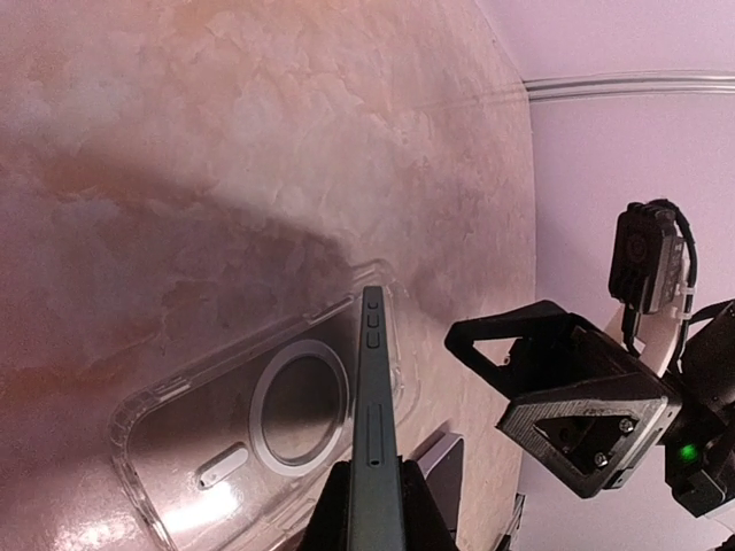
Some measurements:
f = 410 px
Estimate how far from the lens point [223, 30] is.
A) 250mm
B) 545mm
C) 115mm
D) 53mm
C
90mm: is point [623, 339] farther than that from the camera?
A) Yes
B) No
A
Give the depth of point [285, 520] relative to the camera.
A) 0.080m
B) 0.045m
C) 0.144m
C
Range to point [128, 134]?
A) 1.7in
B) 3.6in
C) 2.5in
B
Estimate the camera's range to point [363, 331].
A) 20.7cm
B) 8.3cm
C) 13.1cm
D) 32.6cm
C
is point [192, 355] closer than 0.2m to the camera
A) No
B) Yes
B
